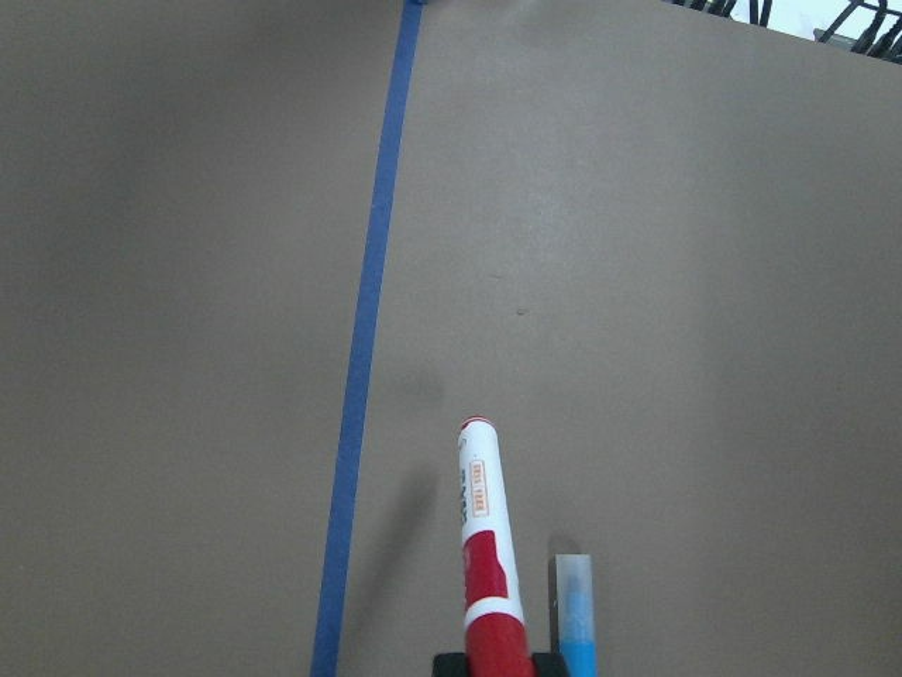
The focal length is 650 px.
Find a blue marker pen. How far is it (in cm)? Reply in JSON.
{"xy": [574, 567], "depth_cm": 28.5}
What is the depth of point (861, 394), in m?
0.35
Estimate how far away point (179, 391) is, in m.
0.28
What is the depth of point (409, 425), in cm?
29.6
